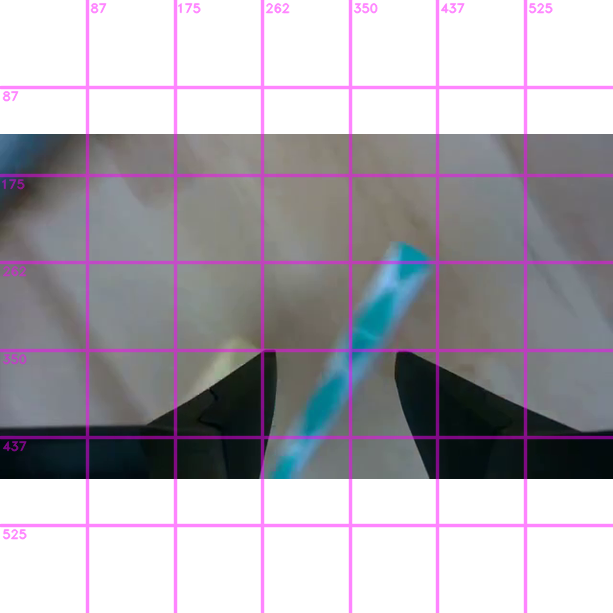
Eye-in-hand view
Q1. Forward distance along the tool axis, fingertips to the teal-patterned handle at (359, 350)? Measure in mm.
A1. 10 millimetres more.

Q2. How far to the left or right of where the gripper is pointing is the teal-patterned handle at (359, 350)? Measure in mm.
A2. 9 millimetres right, approximately.

